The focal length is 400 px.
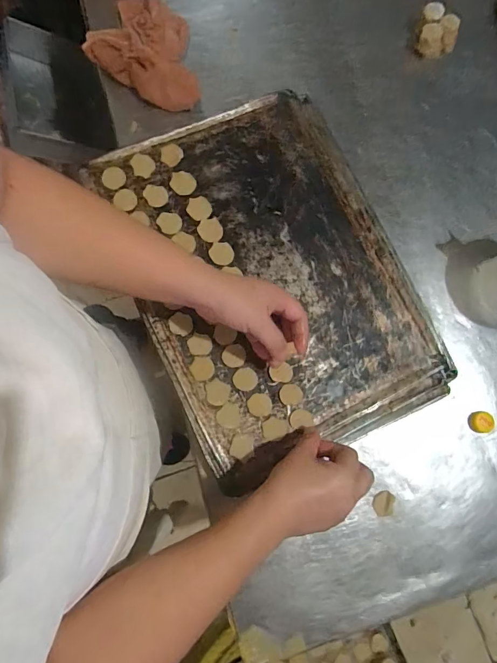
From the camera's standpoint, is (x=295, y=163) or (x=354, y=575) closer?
(x=354, y=575)

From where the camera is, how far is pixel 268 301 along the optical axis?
1.431 feet

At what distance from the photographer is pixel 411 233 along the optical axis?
0.61 m

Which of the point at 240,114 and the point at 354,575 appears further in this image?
the point at 240,114

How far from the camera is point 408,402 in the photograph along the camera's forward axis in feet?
1.77

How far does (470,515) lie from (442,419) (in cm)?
13.0

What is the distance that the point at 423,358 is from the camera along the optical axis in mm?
543

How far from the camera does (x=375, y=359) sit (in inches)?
21.34

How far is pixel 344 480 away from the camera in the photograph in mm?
421

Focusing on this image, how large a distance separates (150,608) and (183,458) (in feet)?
1.32

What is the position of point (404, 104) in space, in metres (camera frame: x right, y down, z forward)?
(0.250, -0.364, 0.644)

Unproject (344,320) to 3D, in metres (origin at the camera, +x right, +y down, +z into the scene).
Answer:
(0.130, -0.015, 0.546)

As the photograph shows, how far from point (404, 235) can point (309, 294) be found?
0.19 meters

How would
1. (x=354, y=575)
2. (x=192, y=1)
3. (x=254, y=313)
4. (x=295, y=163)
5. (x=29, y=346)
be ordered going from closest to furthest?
1. (x=29, y=346)
2. (x=254, y=313)
3. (x=354, y=575)
4. (x=295, y=163)
5. (x=192, y=1)

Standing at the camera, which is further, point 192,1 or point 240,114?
point 192,1

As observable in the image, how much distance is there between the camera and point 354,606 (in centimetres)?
51.0

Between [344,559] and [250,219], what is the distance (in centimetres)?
46.6

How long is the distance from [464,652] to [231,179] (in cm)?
160.8

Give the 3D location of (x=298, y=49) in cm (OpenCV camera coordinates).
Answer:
(7.9, -44.9, 63.8)

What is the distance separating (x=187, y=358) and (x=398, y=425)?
29.9 centimetres

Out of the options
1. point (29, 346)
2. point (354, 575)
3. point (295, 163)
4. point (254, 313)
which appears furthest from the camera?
point (295, 163)

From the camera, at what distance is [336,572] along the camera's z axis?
1.685 feet

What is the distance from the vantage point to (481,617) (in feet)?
4.31
